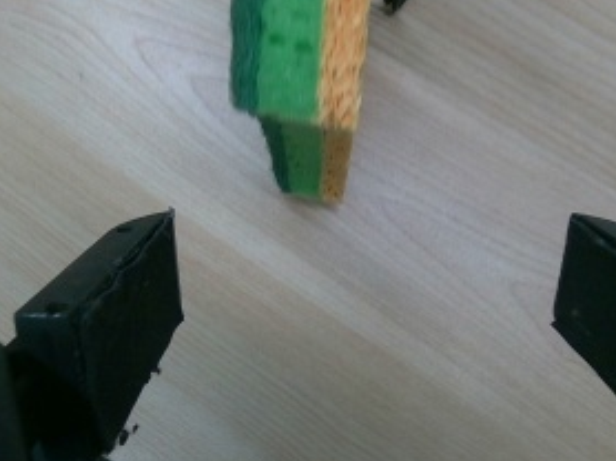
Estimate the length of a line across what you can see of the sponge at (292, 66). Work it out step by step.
Actual span ≈ 2.6 cm
Edges: (231, 60), (361, 73)
Apparent span = sqrt((361 - 231)^2 + (73 - 60)^2) = 131 px
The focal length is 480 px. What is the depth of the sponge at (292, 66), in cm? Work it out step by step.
Distance = focal length * actual span / apparent span = 480 * 2.6 / 131 = 9.5 cm
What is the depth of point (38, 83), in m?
0.194
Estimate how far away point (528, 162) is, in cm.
19.0
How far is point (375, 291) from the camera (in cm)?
18.4
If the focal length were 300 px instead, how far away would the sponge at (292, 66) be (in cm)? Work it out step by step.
Distance = focal length * actual span / apparent span = 300 * 2.6 / 131 = 6.0 cm
